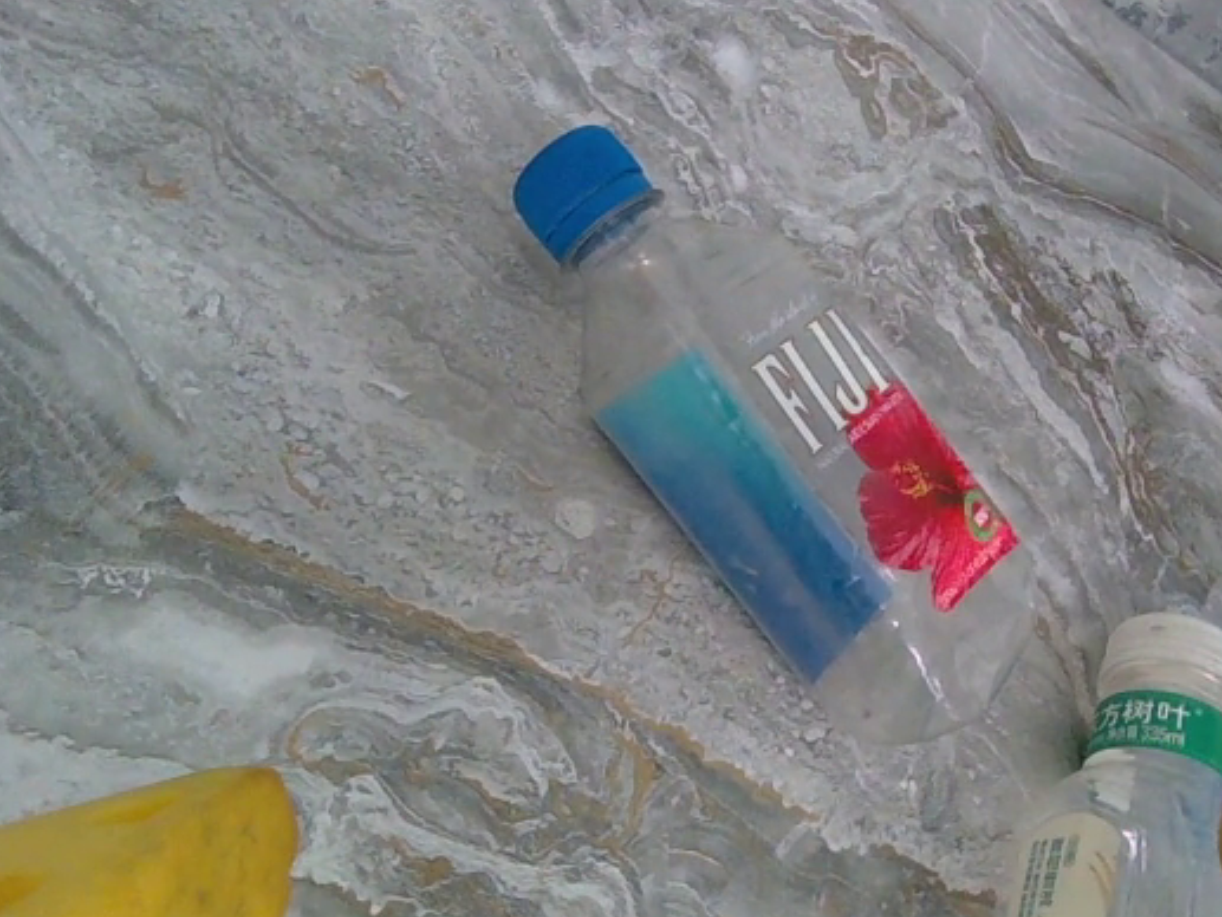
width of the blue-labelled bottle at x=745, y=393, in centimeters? I'd put it at 6.3 centimeters.
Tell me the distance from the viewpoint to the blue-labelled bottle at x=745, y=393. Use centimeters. That's 20.1 centimeters.
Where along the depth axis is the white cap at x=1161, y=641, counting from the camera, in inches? Roughly 10.5 inches from the viewpoint.
